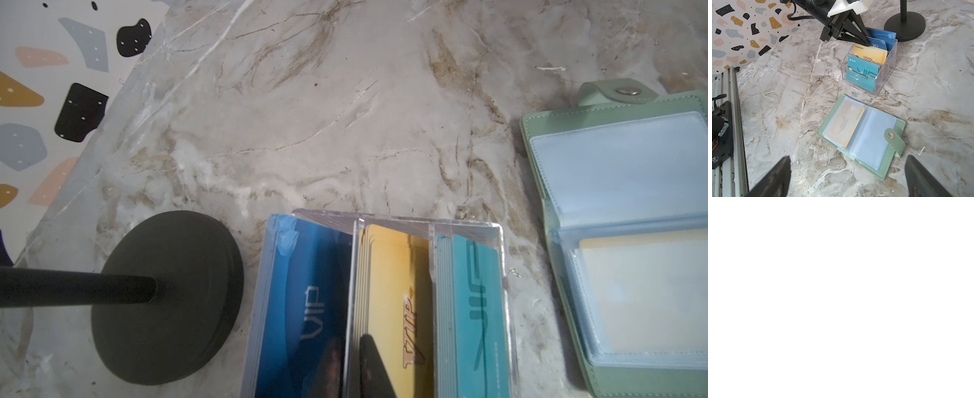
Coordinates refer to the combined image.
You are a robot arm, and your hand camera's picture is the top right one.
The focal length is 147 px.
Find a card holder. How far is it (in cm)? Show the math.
Pixel: (873, 138)
Edges: (832, 108), (900, 156)
Size in the image = √((900 − 832)² + (156 − 108)²) = 83 px
True size ≈ 16.5 cm
Depth = focal length × true size / size in the image = 147 × 16.5 / 83 = 29.2 cm
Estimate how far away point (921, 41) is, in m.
0.385
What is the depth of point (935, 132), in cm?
25.7
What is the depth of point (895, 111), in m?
0.300
